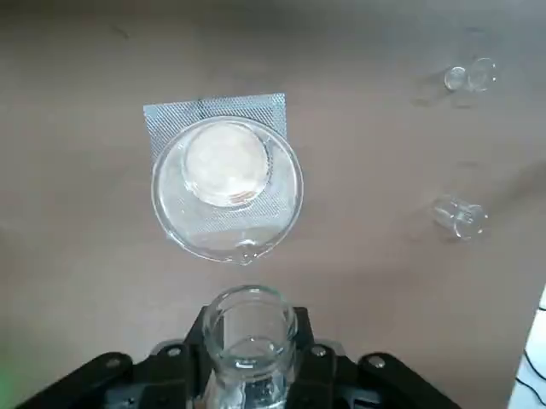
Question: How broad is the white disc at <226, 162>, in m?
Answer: 0.077

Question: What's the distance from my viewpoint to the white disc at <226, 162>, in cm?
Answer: 30.6

